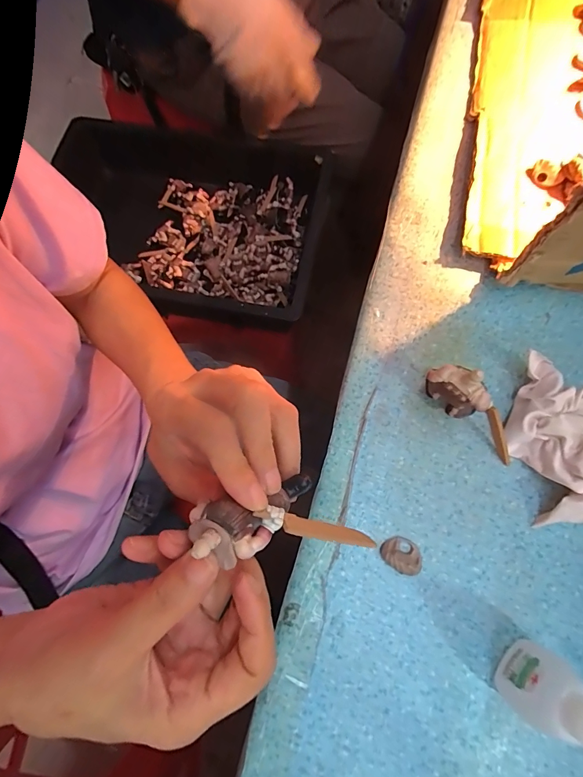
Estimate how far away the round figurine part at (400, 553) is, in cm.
22.6
